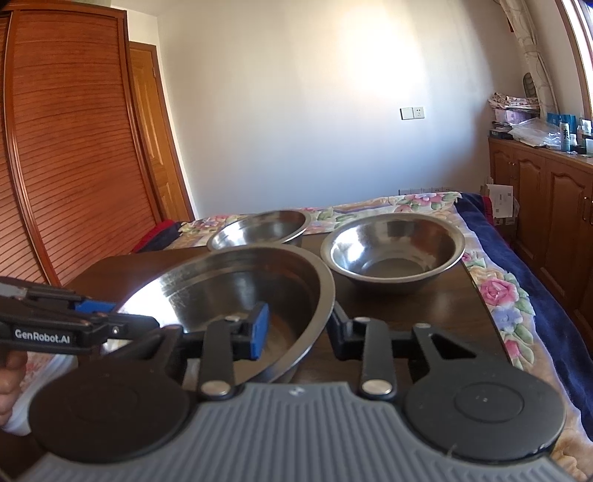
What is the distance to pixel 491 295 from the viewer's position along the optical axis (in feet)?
1.739

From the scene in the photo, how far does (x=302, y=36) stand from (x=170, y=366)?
7.148 feet

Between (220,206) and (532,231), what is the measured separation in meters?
2.370

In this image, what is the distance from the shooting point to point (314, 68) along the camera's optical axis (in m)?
1.690

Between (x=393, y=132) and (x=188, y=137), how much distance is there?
5.479 ft

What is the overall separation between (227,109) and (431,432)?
7.516ft

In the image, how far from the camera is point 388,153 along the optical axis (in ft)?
6.006

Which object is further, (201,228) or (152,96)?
(152,96)

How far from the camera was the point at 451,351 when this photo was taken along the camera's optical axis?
0.245 feet

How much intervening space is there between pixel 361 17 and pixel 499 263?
1.859m

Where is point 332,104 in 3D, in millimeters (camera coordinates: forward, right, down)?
(1781, 240, -996)

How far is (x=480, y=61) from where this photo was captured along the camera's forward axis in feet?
4.341

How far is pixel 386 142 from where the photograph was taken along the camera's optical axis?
5.915 ft

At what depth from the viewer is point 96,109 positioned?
2.878ft

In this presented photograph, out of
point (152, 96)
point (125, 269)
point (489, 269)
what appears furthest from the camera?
point (152, 96)

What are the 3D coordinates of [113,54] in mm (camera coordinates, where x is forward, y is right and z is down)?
(899, -945, -965)

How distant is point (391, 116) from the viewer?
5.624 ft

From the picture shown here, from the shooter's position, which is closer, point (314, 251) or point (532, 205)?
point (314, 251)

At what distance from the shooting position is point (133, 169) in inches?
45.26

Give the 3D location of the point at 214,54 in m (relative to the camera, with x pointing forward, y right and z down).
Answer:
(1.766, -0.686, -1.537)

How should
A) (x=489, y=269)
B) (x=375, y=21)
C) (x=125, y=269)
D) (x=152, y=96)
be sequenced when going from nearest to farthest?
1. (x=125, y=269)
2. (x=489, y=269)
3. (x=375, y=21)
4. (x=152, y=96)

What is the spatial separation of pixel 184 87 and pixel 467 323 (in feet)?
8.236
